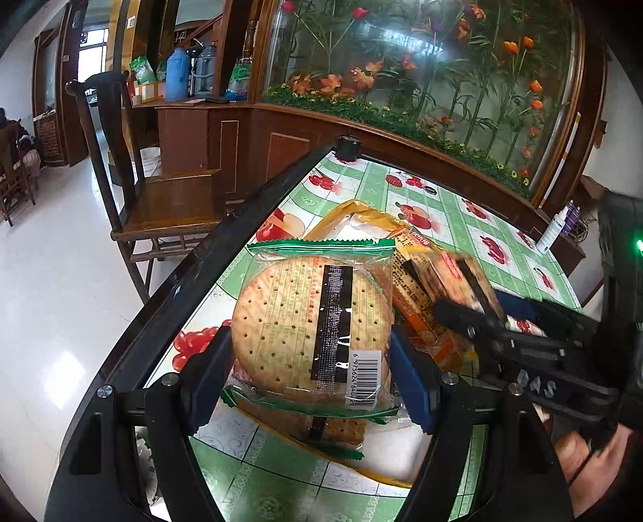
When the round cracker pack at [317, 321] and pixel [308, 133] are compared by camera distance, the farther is pixel [308, 133].
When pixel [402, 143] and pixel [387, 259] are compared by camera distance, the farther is pixel [402, 143].
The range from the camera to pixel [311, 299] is 113 mm.
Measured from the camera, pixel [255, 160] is 1351 mm away.
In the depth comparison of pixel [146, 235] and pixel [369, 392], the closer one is pixel [369, 392].
